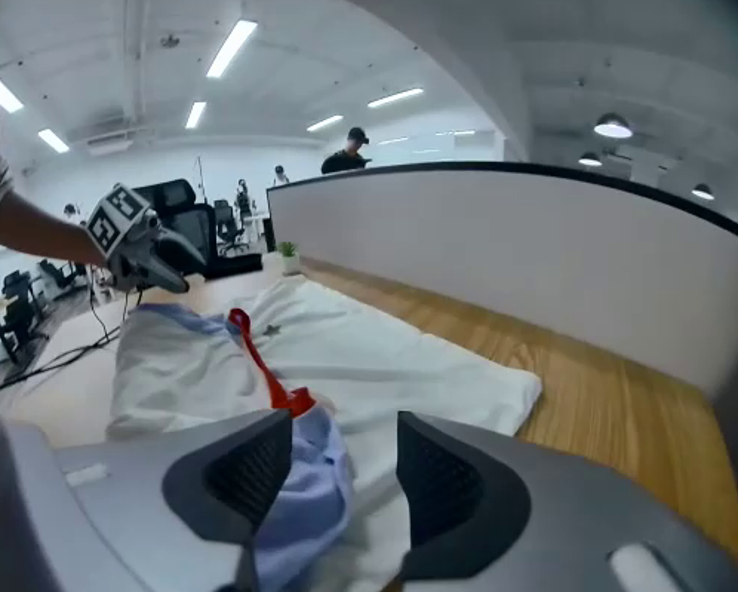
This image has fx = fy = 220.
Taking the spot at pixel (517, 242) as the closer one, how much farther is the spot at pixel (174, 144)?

Close to 3043 millimetres.

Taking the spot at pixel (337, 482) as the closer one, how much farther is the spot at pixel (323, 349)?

Close to 155 millimetres.

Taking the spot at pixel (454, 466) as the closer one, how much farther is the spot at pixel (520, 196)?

Close to 239 millimetres.

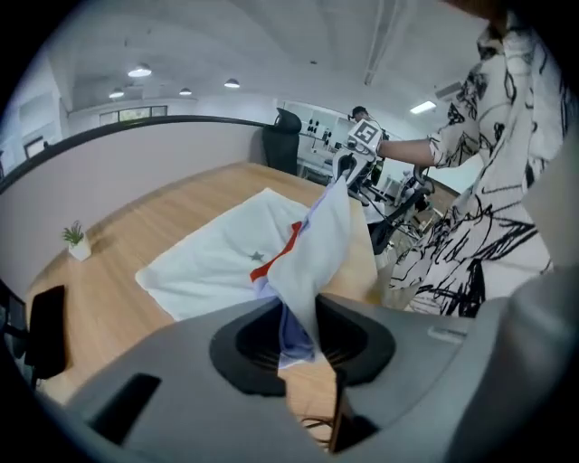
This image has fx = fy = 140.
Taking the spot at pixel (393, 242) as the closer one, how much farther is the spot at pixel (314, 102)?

Close to 1999 millimetres.

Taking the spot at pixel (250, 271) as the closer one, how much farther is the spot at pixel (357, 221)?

Close to 309 millimetres.

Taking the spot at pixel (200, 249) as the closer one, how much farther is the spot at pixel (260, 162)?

Close to 771 millimetres.

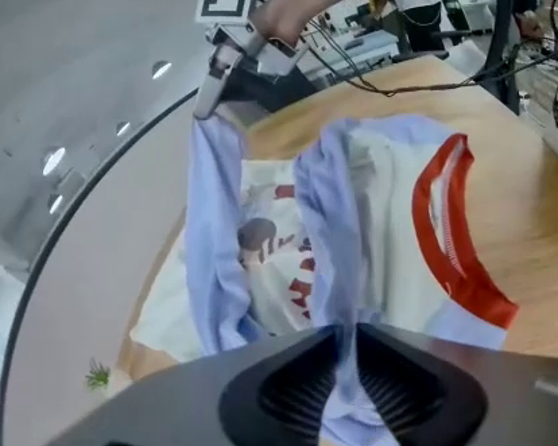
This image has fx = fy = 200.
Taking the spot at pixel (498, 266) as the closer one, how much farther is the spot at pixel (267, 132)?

Close to 554 millimetres.

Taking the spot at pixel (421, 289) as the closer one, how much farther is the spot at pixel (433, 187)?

Close to 40 millimetres.

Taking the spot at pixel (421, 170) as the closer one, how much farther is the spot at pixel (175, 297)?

Close to 170 millimetres.

